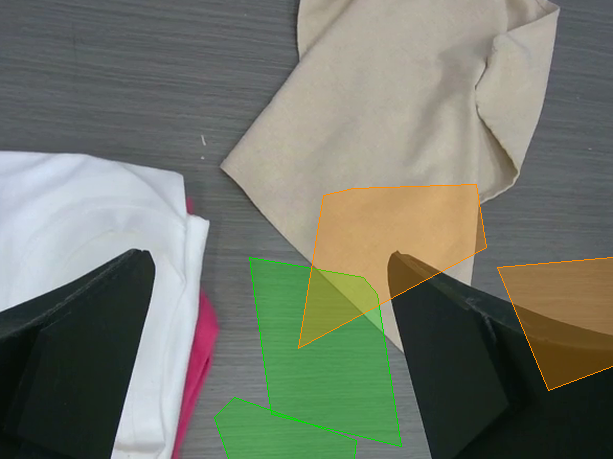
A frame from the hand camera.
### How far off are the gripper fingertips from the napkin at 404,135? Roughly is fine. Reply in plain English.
325 millimeters, roughly.

